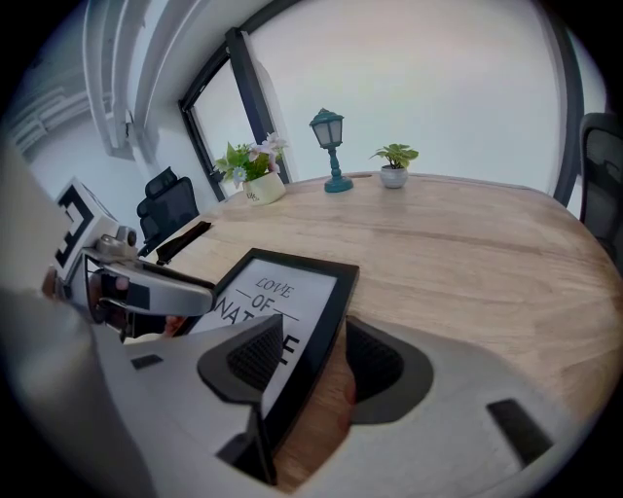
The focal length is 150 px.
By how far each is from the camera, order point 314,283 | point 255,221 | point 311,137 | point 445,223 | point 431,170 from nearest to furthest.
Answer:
point 314,283
point 445,223
point 255,221
point 431,170
point 311,137

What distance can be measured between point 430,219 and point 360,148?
0.649 metres

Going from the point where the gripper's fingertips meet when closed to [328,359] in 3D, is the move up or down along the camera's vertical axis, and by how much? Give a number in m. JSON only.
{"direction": "down", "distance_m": 0.027}

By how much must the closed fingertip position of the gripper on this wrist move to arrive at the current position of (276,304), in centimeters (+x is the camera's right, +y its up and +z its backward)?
(-2.8, -0.2, -2.1)

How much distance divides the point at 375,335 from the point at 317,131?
34.9 cm

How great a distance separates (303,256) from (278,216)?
154mm

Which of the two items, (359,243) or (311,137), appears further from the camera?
(311,137)

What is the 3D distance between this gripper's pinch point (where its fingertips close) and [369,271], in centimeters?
7.5

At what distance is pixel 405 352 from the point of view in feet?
0.173

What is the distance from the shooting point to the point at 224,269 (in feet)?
0.663

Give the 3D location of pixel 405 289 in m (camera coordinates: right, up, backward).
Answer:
(0.080, -0.039, -0.115)

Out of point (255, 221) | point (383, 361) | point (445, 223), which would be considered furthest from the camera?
point (255, 221)

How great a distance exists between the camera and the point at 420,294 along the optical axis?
0.107 metres

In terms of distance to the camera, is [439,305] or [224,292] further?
[224,292]

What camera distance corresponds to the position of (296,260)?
0.544ft

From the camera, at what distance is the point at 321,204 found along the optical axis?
297mm

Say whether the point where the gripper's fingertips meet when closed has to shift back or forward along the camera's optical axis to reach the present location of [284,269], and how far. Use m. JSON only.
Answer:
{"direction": "forward", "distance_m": 0.054}

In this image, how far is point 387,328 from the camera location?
78mm

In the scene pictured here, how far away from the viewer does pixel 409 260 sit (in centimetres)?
13.7

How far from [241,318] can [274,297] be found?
1.51 inches

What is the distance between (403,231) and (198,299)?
0.772 feet

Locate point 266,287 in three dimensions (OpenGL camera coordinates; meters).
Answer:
(-0.051, -0.045, -0.147)

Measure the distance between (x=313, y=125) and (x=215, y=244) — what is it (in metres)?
0.329

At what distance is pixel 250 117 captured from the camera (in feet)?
2.135

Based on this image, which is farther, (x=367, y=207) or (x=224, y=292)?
(x=367, y=207)

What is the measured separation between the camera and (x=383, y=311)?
4.17 inches

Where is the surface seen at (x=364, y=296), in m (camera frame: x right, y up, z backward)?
(0.044, -0.045, -0.121)
